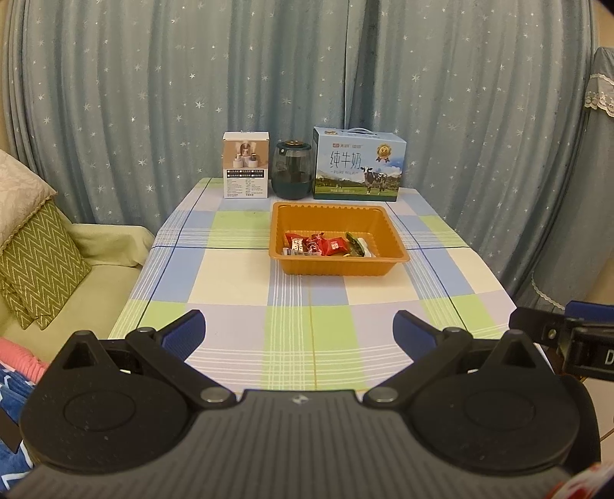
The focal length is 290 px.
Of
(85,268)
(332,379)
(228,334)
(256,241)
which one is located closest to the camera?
(332,379)

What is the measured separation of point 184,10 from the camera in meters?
0.673

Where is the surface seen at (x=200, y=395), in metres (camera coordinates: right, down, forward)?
(-0.023, 0.036, 0.058)

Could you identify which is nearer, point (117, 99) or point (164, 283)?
point (164, 283)

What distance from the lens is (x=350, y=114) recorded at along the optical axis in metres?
0.892

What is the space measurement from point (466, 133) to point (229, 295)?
1052mm

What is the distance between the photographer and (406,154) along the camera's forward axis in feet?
3.293

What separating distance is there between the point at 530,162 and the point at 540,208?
29.2cm

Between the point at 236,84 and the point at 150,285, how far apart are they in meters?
0.730

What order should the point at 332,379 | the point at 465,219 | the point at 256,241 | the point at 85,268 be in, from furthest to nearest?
the point at 465,219 → the point at 85,268 → the point at 256,241 → the point at 332,379

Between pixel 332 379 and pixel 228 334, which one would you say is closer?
pixel 332 379

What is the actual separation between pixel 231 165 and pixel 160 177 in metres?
0.434

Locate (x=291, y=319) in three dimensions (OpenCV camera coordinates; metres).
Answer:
(-0.013, 0.131, 0.472)

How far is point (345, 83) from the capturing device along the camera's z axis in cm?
82.6

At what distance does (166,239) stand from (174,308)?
9.16 inches

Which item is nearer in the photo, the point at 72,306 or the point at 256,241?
the point at 256,241

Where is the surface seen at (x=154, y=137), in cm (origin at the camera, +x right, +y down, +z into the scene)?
(-54.9, -39.8, 93.6)

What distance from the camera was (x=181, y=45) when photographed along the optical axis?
2.462 feet

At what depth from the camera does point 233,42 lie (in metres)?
0.776

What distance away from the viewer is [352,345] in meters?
0.432

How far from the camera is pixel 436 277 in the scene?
58.2 centimetres

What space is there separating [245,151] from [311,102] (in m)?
0.296

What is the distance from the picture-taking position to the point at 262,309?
0.488 metres
